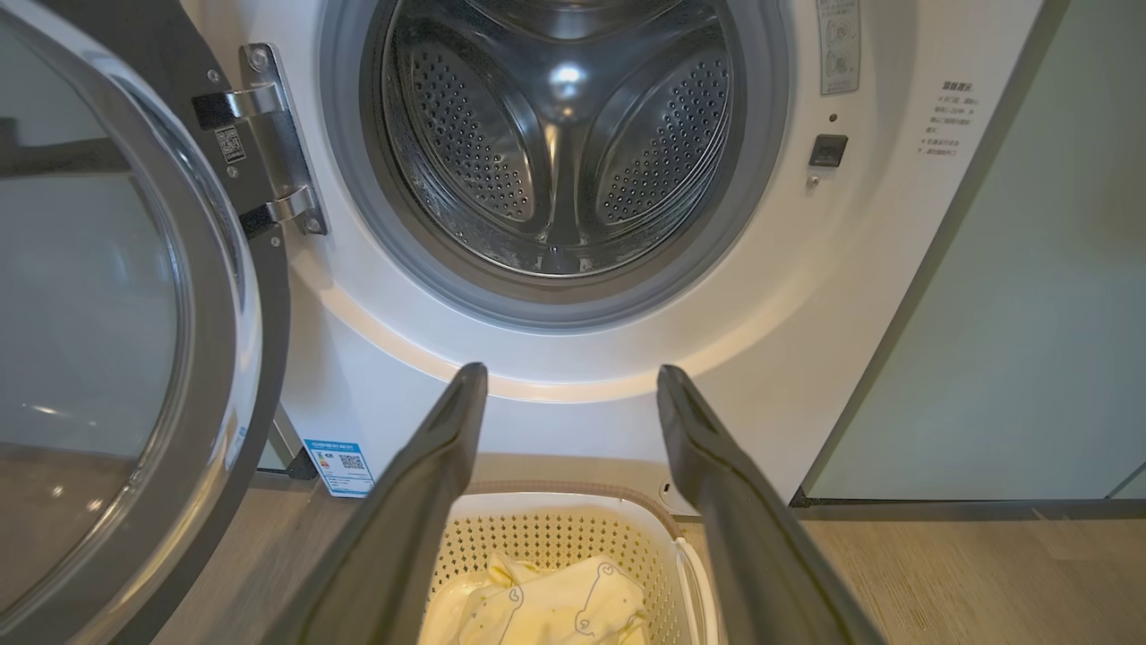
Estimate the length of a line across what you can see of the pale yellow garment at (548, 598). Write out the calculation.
Actual size ≈ 16.5 cm
Edge pixels: (468, 598), (643, 598)
Apparent size = 643 - 468 = 175 px
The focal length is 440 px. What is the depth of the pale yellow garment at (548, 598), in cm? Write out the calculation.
Depth = focal length × actual size / apparent size = 440 × 16.5 / 175 = 41.5 cm
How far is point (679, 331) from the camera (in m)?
0.403
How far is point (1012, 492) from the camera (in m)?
0.508
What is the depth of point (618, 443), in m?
0.476
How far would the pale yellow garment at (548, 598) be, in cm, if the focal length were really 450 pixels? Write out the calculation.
Depth = focal length × actual size / apparent size = 450 × 16.5 / 175 = 42.4 cm
